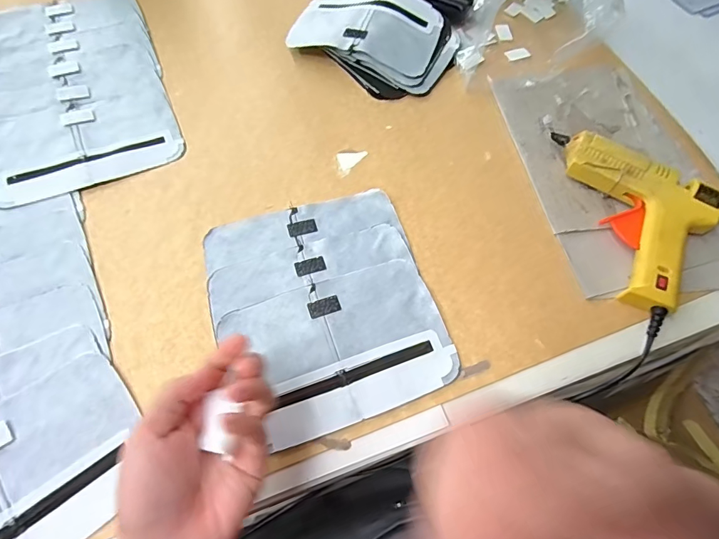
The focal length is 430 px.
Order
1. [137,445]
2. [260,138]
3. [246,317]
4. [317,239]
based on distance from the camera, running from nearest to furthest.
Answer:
[137,445]
[246,317]
[317,239]
[260,138]

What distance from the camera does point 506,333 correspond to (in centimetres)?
40.2

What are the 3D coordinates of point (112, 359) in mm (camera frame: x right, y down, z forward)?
(-213, 78, 385)

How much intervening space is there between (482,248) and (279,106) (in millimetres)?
298

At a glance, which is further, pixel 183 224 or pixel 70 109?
pixel 70 109

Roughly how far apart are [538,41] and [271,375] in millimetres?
562

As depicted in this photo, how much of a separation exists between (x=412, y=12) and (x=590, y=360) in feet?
1.573

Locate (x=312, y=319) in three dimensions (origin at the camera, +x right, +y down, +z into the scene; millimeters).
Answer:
(-42, 46, 399)

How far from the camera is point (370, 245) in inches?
17.34

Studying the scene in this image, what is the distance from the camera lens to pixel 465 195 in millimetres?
476

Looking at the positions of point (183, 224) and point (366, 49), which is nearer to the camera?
point (183, 224)

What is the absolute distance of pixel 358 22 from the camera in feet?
1.783

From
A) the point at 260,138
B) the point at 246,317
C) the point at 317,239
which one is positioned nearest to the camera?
the point at 246,317

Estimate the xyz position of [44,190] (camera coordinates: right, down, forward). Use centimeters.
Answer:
(-33.0, -8.3, 46.4)

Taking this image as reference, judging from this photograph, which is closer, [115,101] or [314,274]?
[314,274]

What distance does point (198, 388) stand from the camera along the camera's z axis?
0.286 meters

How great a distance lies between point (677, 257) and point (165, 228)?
0.509 m

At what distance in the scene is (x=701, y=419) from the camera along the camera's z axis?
49.8cm

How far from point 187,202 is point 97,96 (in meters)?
0.205

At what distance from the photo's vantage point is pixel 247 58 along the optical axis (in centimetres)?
57.4

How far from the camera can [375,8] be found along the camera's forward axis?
557 mm

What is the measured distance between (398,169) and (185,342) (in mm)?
283

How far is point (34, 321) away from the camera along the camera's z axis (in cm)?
39.8
